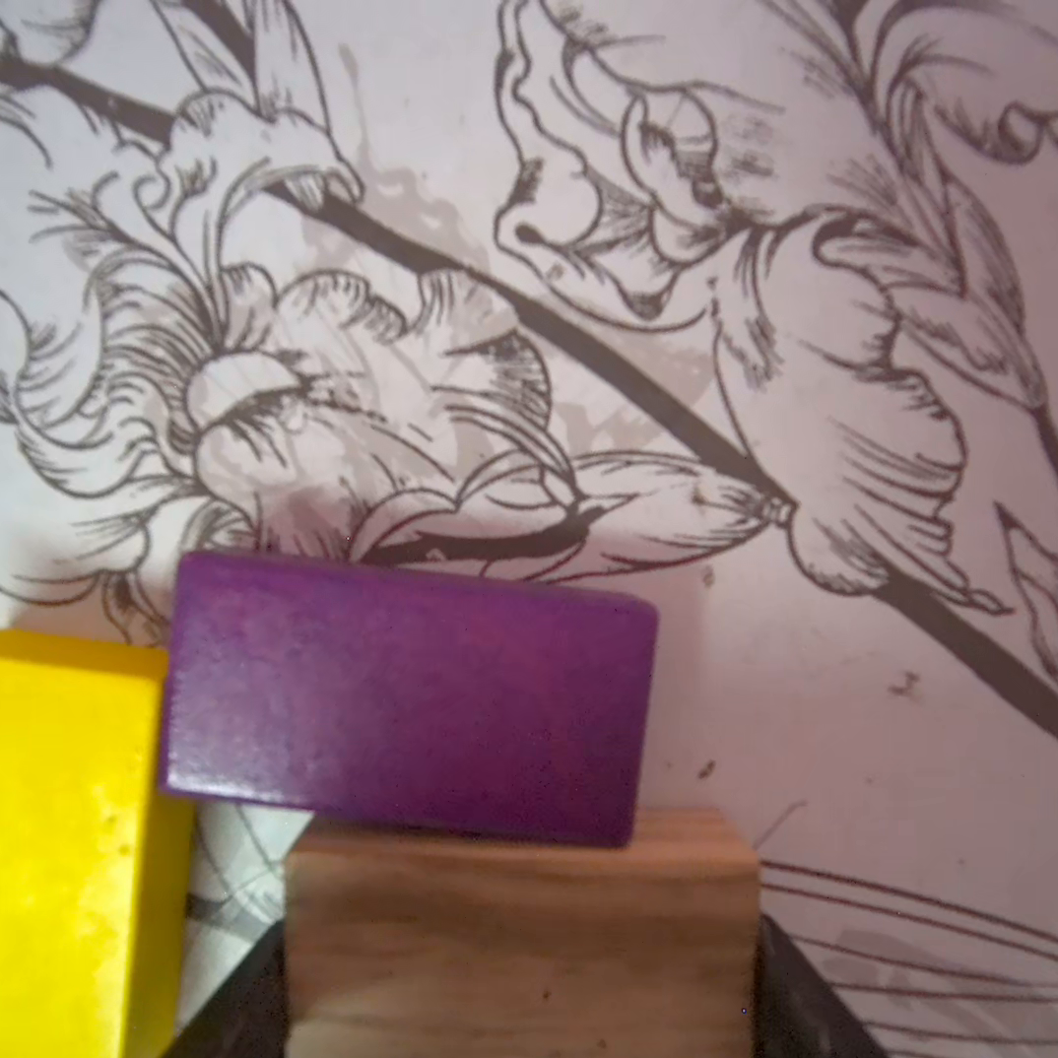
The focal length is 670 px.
If the purple block at pixel (368,695) were picked up and set down at the yellow block at pixel (46,839), it would have traveled across the image to the left.
In the photo, the plain-wood block at pixel (480,962) appears, relative to the yellow block at pixel (46,839), more to the right.
For the purple block at pixel (368,695) versus the plain-wood block at pixel (480,962) in the camera frame, the vertical direction is up.
